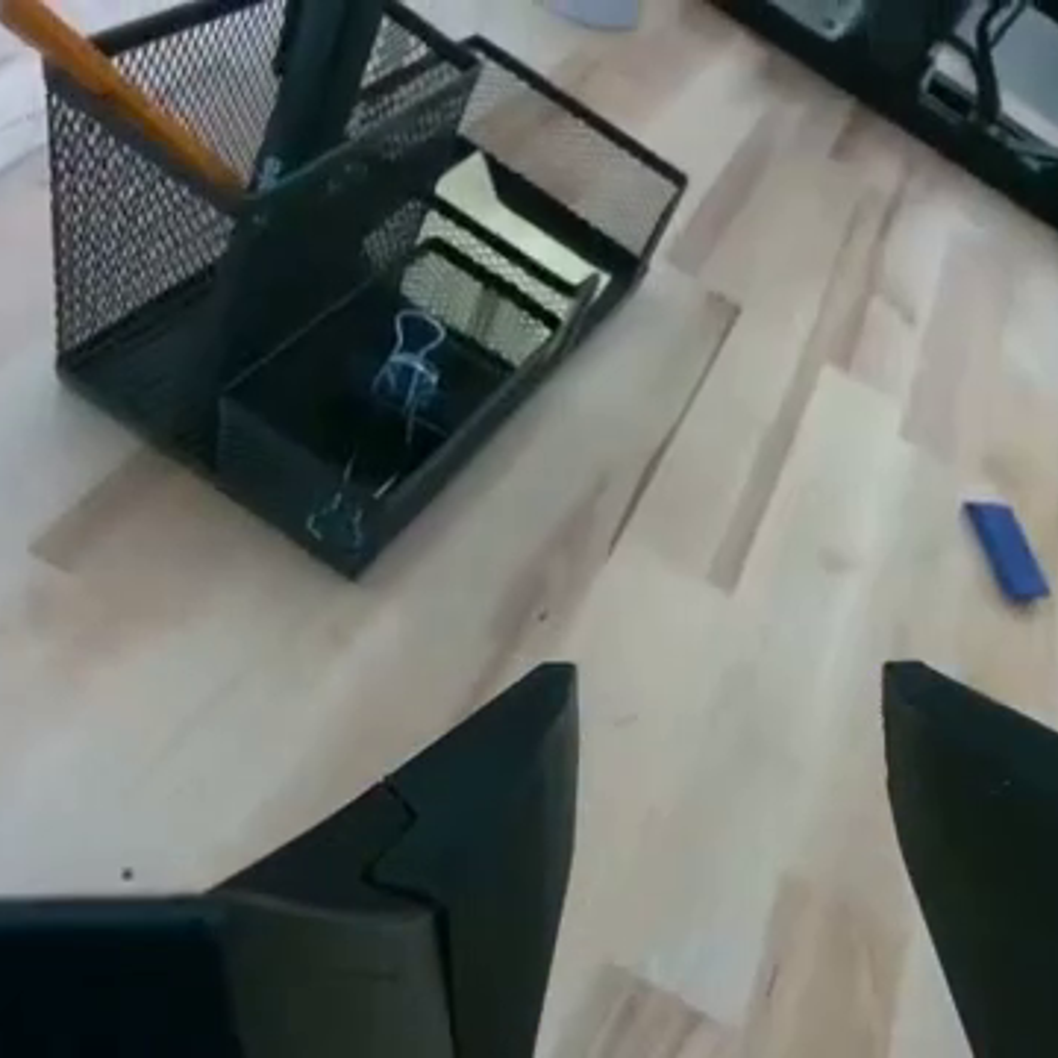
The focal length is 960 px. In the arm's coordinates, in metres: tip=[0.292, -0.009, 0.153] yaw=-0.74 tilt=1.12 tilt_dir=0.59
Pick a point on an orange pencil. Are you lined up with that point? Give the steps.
Orange pencil: at (72, 57)
Where the gripper would land if lowered vertically: (391, 1026)
Gap right in the image ≈ -0.123 m
Gap up in the image ≈ 0.145 m
Image right, in the arm's axes = (cos(yaw), sin(yaw)) = (cos(-0.74), sin(-0.74)) = (0.738, -0.674)
Image up, in the arm's axes = (-sin(yaw), cos(yaw)) = (0.674, 0.738)
Move = gap right × image right + gap up × image up = -0.123 × (0.738, -0.674) + 0.145 × (0.674, 0.738) = (0.007, 0.190) m
Goal = tip + move = (0.292, -0.009) + (0.007, 0.190) = (0.299, 0.181) m
Length of the move = √(0.007² + 0.190²) = 0.190 m
Lined up (within 0.02 m)? 0.190 ≥ 0.02, so no
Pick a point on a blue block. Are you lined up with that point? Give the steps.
Blue block: at (994, 518)
Where the gripper would land if lowered vertically: (391, 1026)
Gap right in the image ≈ 0.217 m
Gap up in the image ≈ 0.221 m
Image right, in the arm's axes = (cos(yaw), sin(yaw)) = (cos(-0.74), sin(-0.74)) = (0.738, -0.674)
Image up, in the arm's axes = (-sin(yaw), cos(yaw)) = (0.674, 0.738)
Move = gap right × image right + gap up × image up = 0.217 × (0.738, -0.674) + 0.221 × (0.674, 0.738) = (0.309, 0.017) m
Goal = tip + move = (0.292, -0.009) + (0.309, 0.017) = (0.601, 0.008) m
Length of the move = √(0.309² + 0.017²) = 0.309 m
Lined up (within 0.02 m)? 0.309 ≥ 0.02, so no
